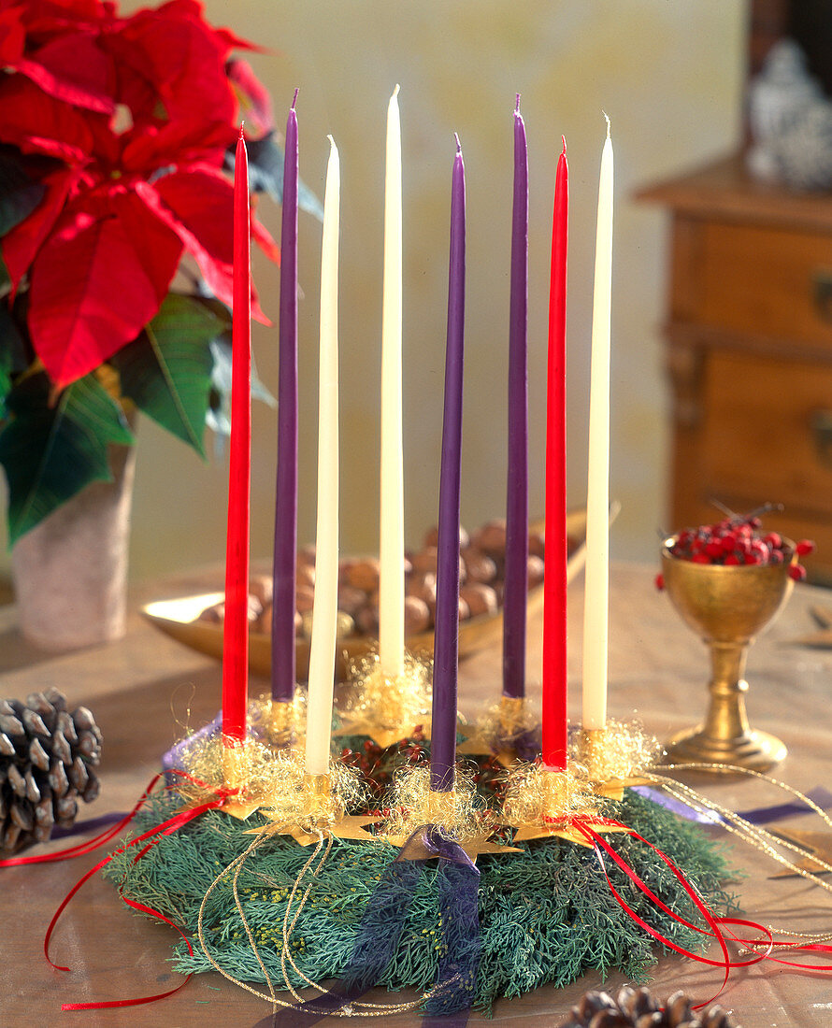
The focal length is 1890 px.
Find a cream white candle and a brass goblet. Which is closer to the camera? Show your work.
Cream white candle: at (327, 485), depth: about 81.0 cm
Brass goblet: at (729, 643), depth: about 102.8 cm
Comparison: 81.0 < 102.8
Closer to the camera: cream white candle
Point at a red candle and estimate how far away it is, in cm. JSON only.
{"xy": [553, 499], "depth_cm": 80.5}
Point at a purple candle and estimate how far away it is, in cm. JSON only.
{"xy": [451, 506], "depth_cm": 79.4}
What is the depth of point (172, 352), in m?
1.091
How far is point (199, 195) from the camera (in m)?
1.059
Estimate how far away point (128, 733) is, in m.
1.085
